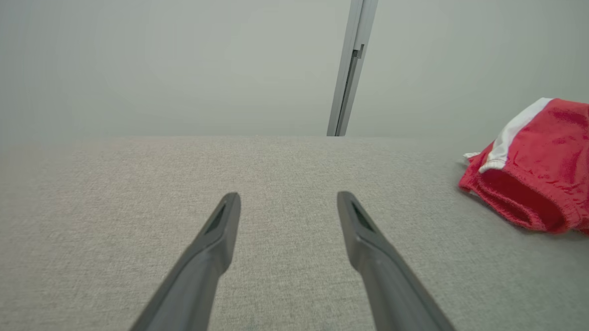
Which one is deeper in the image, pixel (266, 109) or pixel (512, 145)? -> Pixel (266, 109)
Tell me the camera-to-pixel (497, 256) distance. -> 8.6 in
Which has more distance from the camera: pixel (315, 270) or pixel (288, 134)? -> Pixel (288, 134)
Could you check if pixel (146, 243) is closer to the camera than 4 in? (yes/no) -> No
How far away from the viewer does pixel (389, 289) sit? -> 2.4 in
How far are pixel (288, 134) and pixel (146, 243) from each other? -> 23.5 in
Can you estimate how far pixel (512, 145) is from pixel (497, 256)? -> 5.6 in
